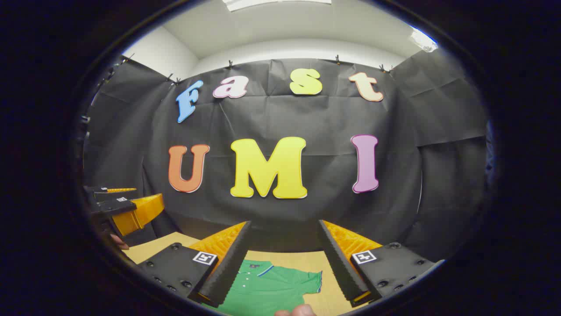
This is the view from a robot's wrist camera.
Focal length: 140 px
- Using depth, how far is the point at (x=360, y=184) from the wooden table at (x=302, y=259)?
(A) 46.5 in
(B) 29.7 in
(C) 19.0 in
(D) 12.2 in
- (C)
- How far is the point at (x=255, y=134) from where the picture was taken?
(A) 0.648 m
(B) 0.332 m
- (A)
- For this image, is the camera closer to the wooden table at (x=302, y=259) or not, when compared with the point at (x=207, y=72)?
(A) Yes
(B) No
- (A)
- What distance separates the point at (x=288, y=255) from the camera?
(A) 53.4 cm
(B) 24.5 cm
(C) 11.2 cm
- (A)
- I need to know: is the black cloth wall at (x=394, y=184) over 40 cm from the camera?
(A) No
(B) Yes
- (B)
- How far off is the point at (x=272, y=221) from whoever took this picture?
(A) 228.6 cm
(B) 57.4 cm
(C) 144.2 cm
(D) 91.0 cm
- (B)
